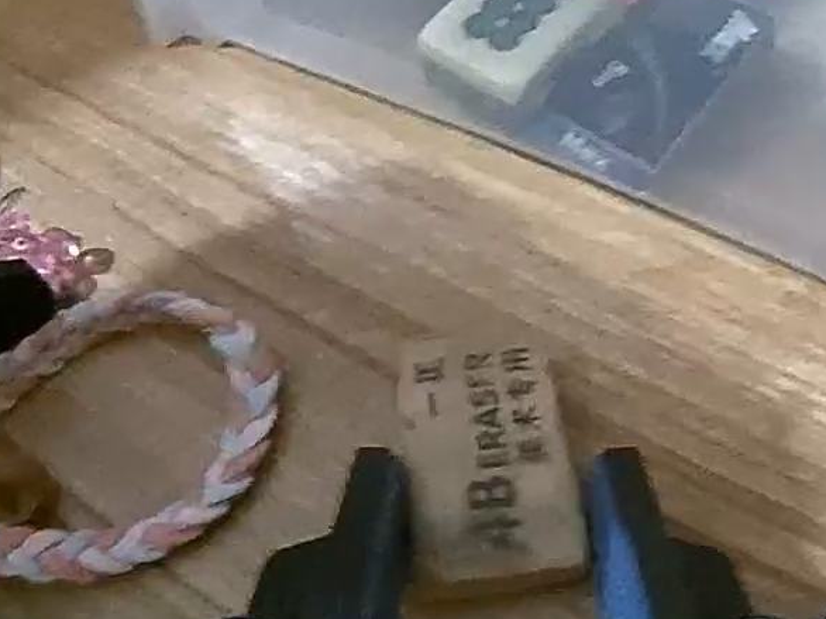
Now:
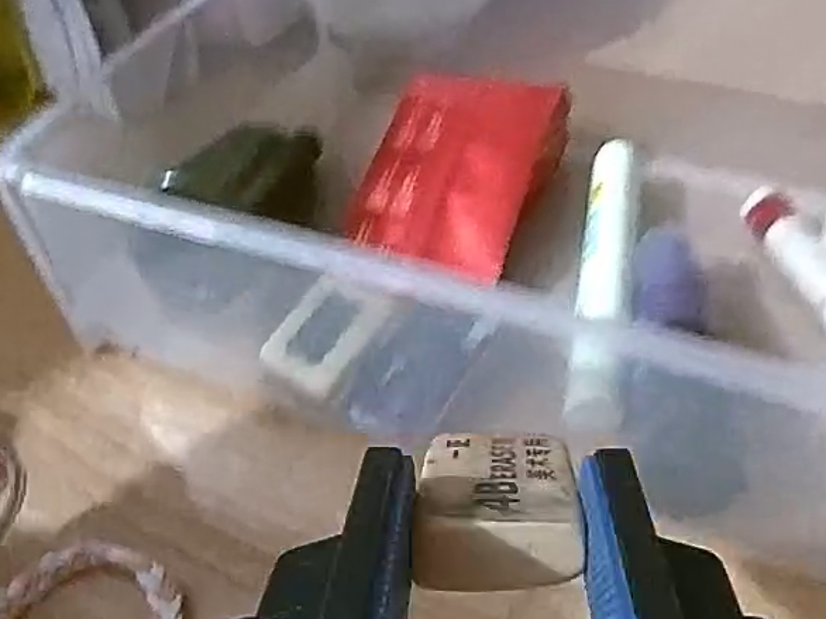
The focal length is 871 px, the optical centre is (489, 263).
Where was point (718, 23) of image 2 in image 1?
out of view
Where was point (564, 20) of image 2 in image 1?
out of view
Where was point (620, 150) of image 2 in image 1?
out of view
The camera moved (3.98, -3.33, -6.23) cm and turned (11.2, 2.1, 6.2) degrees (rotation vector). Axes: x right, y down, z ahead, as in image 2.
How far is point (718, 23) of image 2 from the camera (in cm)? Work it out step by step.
Match in image 1: out of view, so can't triangulate
Depth: about 26.5 cm
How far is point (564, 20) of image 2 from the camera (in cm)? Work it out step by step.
Match in image 1: out of view, so can't triangulate
Depth: about 28.8 cm
